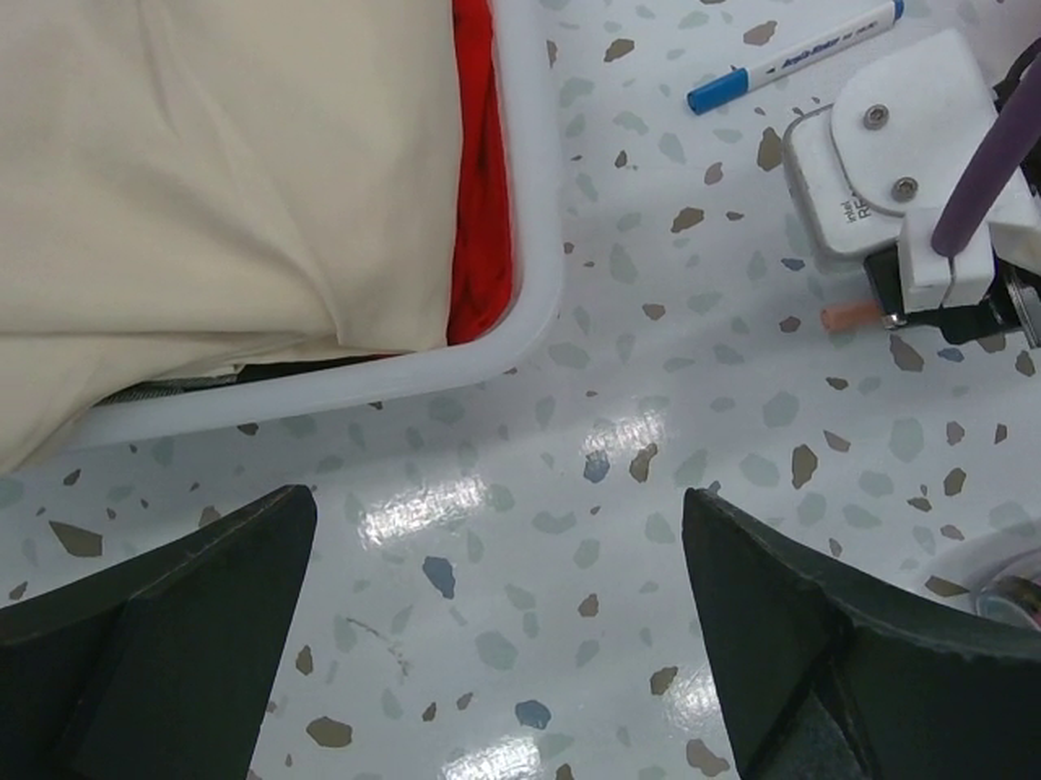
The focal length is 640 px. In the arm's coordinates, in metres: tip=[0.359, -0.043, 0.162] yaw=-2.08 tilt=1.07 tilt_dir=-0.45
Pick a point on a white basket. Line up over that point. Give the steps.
White basket: pixel (529, 112)
Spot straight below the gripper: (542, 519)
Gap right in the image ≈ 0.003 m
Gap up in the image ≈ 0.139 m
Image right, in the arm's axes = (cos(yaw), sin(yaw)) = (cos(-2.08), sin(-2.08)) = (-0.487, -0.873)
Image up, in the arm's axes = (-sin(yaw), cos(yaw)) = (0.873, -0.487)
Move = gap right × image right + gap up × image up = 0.003 × (-0.487, -0.873) + 0.139 × (0.873, -0.487) = (0.120, -0.070) m
Goal = tip + move = (0.359, -0.043) + (0.120, -0.070) = (0.479, -0.113) m
Distance to move = √(0.120² + (-0.070)²) = 0.139 m
Lined up already (within 0.02 m)? 0.139 ≥ 0.02, so no
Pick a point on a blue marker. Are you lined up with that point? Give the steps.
Blue marker: pixel (739, 82)
Spot straight below the gripper: (542, 519)
Gap right in the image ≈ 0.104 m
Gap up in the image ≈ 0.224 m
Image right, in the arm's axes = (cos(yaw), sin(yaw)) = (cos(-2.08), sin(-2.08)) = (-0.487, -0.873)
Image up, in the arm's axes = (-sin(yaw), cos(yaw)) = (0.873, -0.487)
Move = gap right × image right + gap up × image up = 0.104 × (-0.487, -0.873) + 0.224 × (0.873, -0.487) = (0.145, -0.200) m
Goal = tip + move = (0.359, -0.043) + (0.145, -0.200) = (0.504, -0.243) m
Distance to move = √(0.145² + (-0.200)²) = 0.247 m
Lined up (within 0.02 m)? 0.247 ≥ 0.02, so no
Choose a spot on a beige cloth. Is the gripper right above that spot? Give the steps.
Beige cloth: pixel (230, 171)
Spot straight below the gripper: (542, 519)
Gap right in the image ≈ -0.081 m
Gap up in the image ≈ 0.096 m
Image right, in the arm's axes = (cos(yaw), sin(yaw)) = (cos(-2.08), sin(-2.08)) = (-0.487, -0.873)
Image up, in the arm's axes = (-sin(yaw), cos(yaw)) = (0.873, -0.487)
Move = gap right × image right + gap up × image up = -0.081 × (-0.487, -0.873) + 0.096 × (0.873, -0.487) = (0.123, 0.024) m
Goal = tip + move = (0.359, -0.043) + (0.123, 0.024) = (0.482, -0.019) m
Distance to move = √(0.123² + 0.024²) = 0.125 m
Lined up (within 0.02 m)? 0.125 ≥ 0.02, so no
